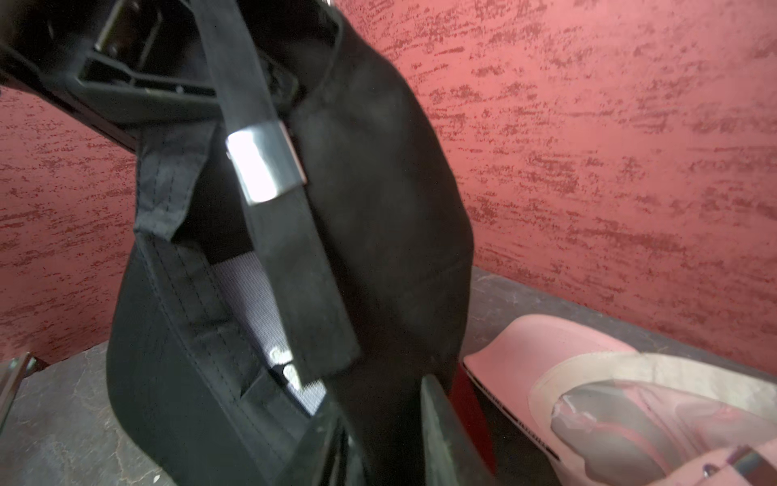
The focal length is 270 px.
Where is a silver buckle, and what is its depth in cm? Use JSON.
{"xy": [265, 164], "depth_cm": 8.1}
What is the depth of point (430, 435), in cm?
7.9
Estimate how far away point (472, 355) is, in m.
0.371
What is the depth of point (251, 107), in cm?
8.3
